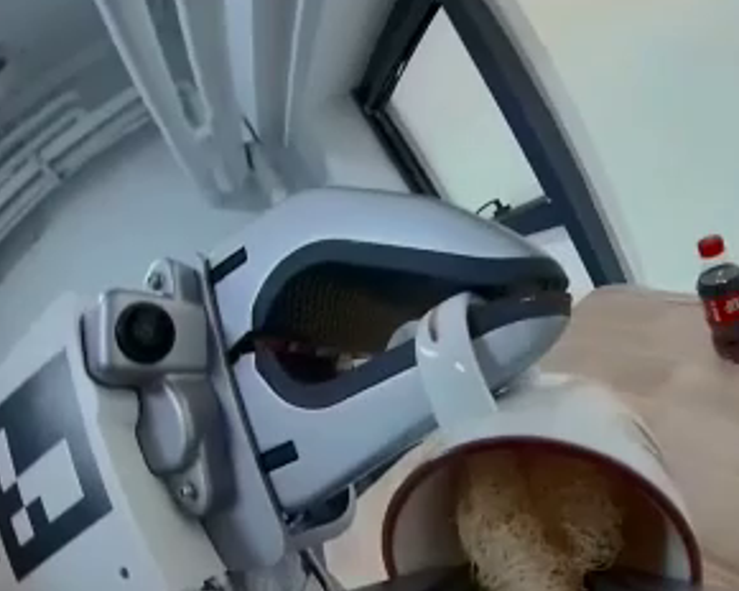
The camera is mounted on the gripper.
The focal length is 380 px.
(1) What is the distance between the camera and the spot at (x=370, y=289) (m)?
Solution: 0.137 metres
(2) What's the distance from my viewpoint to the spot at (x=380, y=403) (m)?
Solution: 0.105 metres
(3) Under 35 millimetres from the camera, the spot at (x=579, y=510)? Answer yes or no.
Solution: no
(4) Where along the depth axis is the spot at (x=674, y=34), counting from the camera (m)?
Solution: 0.585 metres
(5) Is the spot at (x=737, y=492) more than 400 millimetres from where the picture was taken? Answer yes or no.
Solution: no
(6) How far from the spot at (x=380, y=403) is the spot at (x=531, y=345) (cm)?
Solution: 4.4 centimetres
